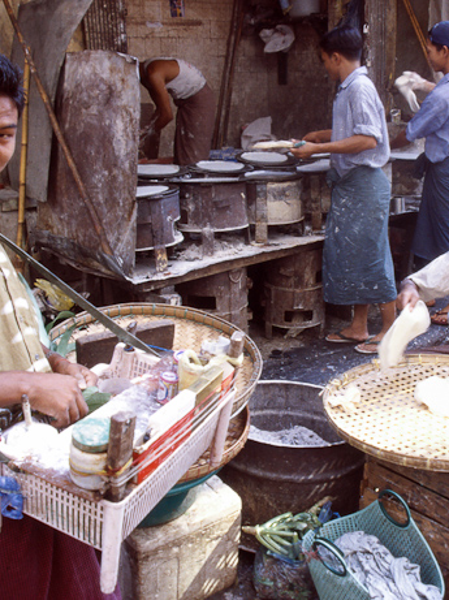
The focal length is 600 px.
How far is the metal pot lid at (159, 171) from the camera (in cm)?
461.3
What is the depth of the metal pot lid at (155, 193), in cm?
414.5
